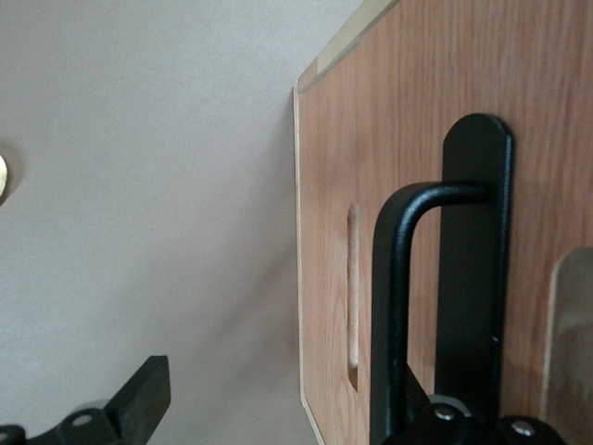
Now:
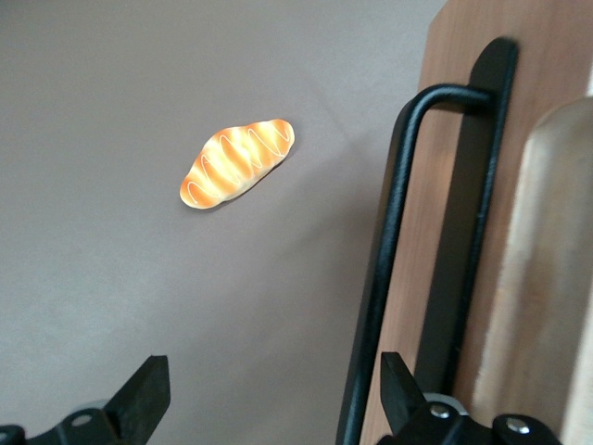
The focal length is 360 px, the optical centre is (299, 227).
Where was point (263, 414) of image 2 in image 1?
out of view
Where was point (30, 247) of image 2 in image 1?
out of view
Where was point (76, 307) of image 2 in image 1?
out of view
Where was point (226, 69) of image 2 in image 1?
out of view
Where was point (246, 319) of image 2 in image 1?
[20, 393]
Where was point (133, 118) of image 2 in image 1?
out of view
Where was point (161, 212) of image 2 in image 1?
out of view
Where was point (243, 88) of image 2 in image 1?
out of view
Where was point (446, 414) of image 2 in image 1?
on the gripper
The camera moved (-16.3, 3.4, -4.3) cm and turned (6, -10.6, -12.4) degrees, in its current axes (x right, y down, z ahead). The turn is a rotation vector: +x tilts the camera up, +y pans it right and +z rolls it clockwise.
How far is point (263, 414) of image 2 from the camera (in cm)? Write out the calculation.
In image 1: out of view, so can't triangulate
Estimated depth ≈ 40.5 cm
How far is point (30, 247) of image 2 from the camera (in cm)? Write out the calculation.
In image 1: out of view, so can't triangulate
Estimated depth ≈ 38.5 cm
